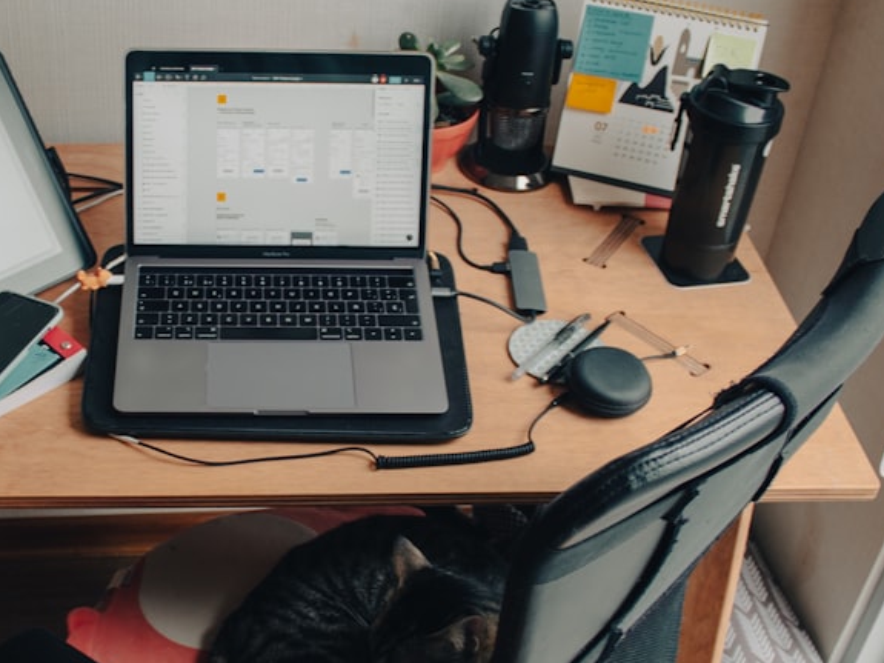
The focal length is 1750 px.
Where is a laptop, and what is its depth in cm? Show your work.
Location: (279, 236)
Edges: (275, 54), (282, 413)
Apparent size = √((282 − 275)² + (413 − 54)²) = 359 px
Actual size ≈ 34.2 cm
Distance from the camera = focal length × actual size ÷ apparent size = 1750 × 34.2 ÷ 359 = 166.7 cm
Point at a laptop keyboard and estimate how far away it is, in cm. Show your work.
Location: (277, 303)
Edges: (140, 303), (420, 306)
Apparent size = √((420 − 140)² + (306 − 303)²) = 280 px
Actual size ≈ 26.6 cm
Distance from the camera = focal length × actual size ÷ apparent size = 1750 × 26.6 ÷ 280 = 166.2 cm
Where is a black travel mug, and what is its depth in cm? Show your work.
Location: (718, 168)
Edges: (689, 282), (746, 69)
Apparent size = √((746 − 689)² + (282 − 69)²) = 220 px
Actual size ≈ 20.9 cm
Distance from the camera = focal length × actual size ÷ apparent size = 1750 × 20.9 ÷ 220 = 166.2 cm
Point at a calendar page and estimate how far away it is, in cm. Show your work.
Location: (641, 83)
Edges: (575, 174), (698, 5)
Apparent size = √((698 − 575)² + (174 − 5)²) = 209 px
Actual size ≈ 21.5 cm
Distance from the camera = focal length × actual size ÷ apparent size = 1750 × 21.5 ÷ 209 = 180.0 cm
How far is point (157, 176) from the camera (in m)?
1.683
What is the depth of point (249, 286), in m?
1.680
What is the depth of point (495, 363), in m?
1.639
